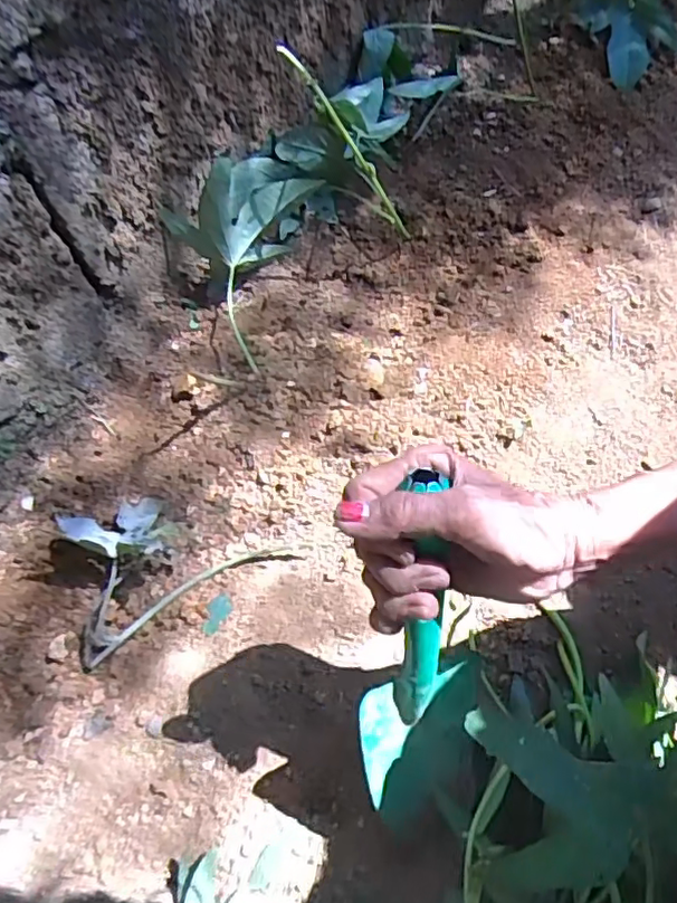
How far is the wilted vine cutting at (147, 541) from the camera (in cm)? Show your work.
Edge pixels: (83, 668), (299, 553)
Actual span ≈ 18.5 cm
Span in pixels = sqrt((299 - 83)^2 + (668 - 553)^2) = 245 px
Focal length ≈ 640 px
Depth = focal length * actual span / span in pixels = 640 * 18.5 / 245 = 48.3 cm
